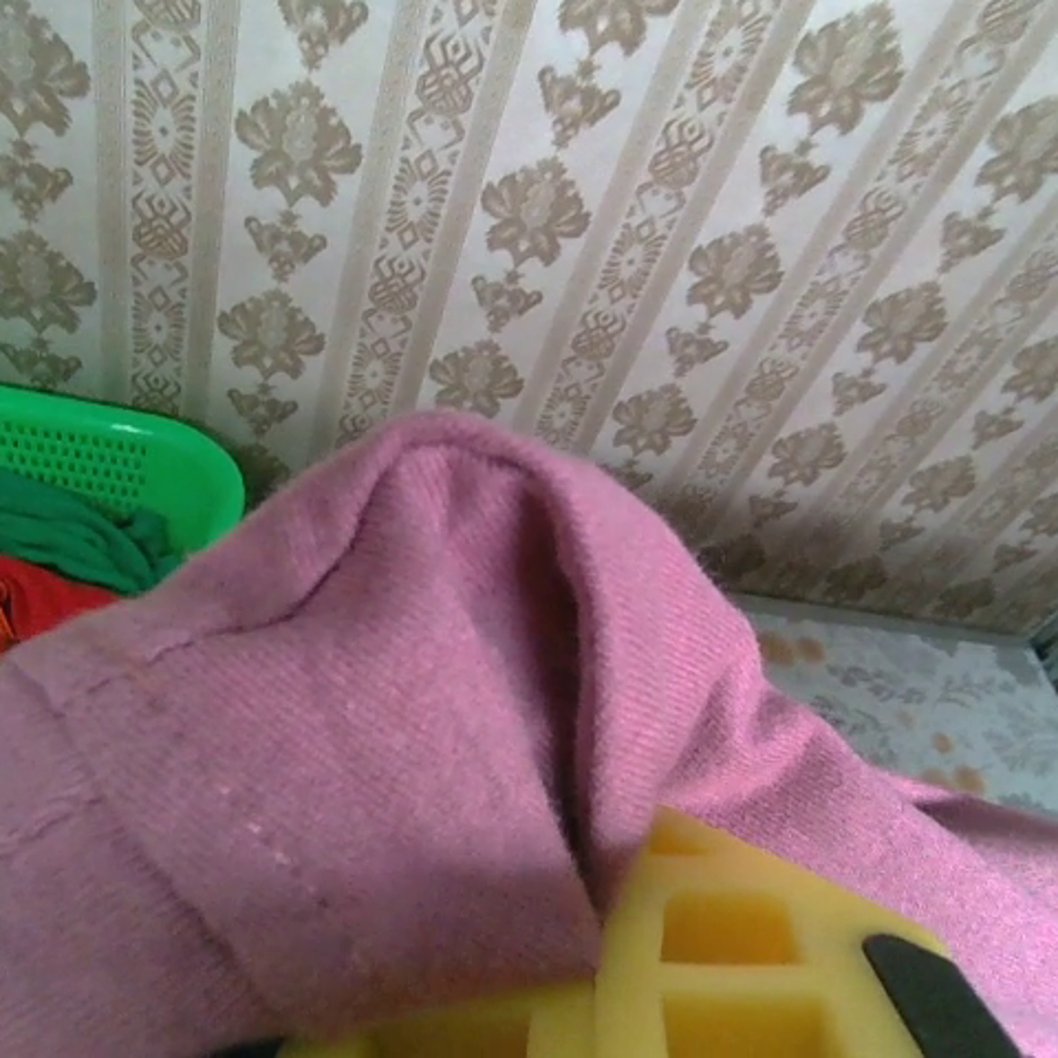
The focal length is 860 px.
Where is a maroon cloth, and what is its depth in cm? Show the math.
Pixel: (42, 600)
Endpoints: (9, 620), (29, 562)
Span in the image = √((29 − 9)² + (620 − 562)²) = 61 px
Real span ≈ 3.4 cm
Depth = focal length × real span ÷ span in the image = 860 × 3.4 ÷ 61 = 47.9 cm
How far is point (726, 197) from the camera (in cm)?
53.3
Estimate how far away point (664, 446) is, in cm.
68.6
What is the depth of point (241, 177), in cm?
49.2
